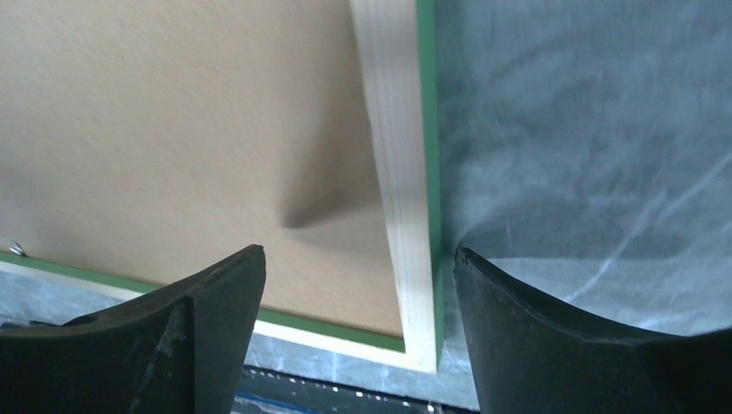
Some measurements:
> I'm trying to tell which is farther from the camera, the spot at <637, 335> or the spot at <402, 343>.
(a) the spot at <637, 335> (b) the spot at <402, 343>
b
> Tell me how far into the scene the spot at <411, 354> sits, measured from the camera.
(a) 88 mm (b) 21 mm (c) 43 mm (d) 182 mm
d
> Tell me the distance from the viewpoint to the spot at <456, 348>.
(a) 1875 mm (b) 423 mm (c) 891 mm (d) 201 mm
d
> The spot at <287, 302> is how far from the camera?
(a) 99 mm (b) 144 mm (c) 209 mm
c
> What is the depth value of the spot at <338, 242>?
(a) 61 mm (b) 99 mm (c) 163 mm (d) 269 mm
c
> How far does the spot at <402, 343> sit from the spot at <637, 335>?
(a) 140 mm (b) 273 mm
a
> How far is the spot at <338, 242> away from the spot at <151, 99>?
(a) 166 mm (b) 291 mm (c) 54 mm (d) 94 mm
d
> Camera-to-spot at <151, 99> range?
(a) 86 mm (b) 147 mm
b
